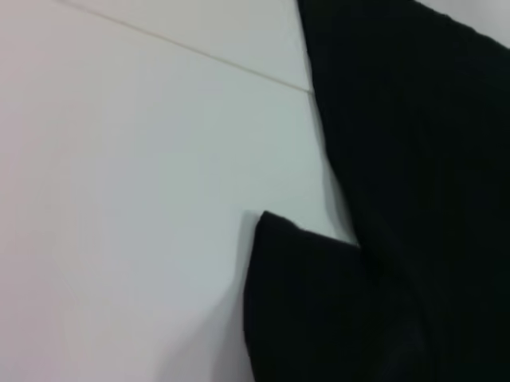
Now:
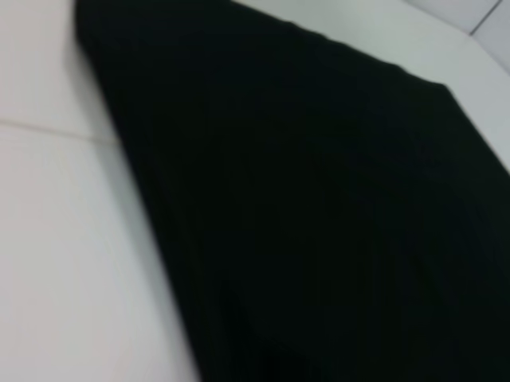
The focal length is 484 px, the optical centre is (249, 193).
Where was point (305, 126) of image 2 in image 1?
[466, 106]
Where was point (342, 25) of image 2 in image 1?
[488, 21]
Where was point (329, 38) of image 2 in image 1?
[476, 32]
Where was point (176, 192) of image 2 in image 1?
[383, 142]
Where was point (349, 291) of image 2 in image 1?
[505, 234]
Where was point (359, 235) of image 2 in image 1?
out of view
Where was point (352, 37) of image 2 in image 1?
[497, 33]
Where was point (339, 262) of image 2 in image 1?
[497, 212]
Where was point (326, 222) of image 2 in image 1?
[486, 182]
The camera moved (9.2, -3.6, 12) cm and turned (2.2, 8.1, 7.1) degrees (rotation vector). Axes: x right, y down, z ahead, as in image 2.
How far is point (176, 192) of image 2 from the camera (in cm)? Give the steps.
Same point in image 1: (383, 142)
Lens distortion: small
Corrected for the turn = (383, 142) rotated by (-2.2, -8.1, -7.1) degrees = (306, 150)
Disparity in x = 306 - 176 = 130 px
Pixels from centre = 306 - 249 = 57 px
Depth = (focal length × move right - pixels from centre × move ahead) / disparity = (484 × 9.2 - 57 × 12) / 130 = (4452.8 - 684) / 130 = 3768.8 / 130 = 29.0 cm
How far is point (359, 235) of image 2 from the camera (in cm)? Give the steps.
Same point in image 1: out of view, so can't triangulate
Depth ≈ 35.7 cm
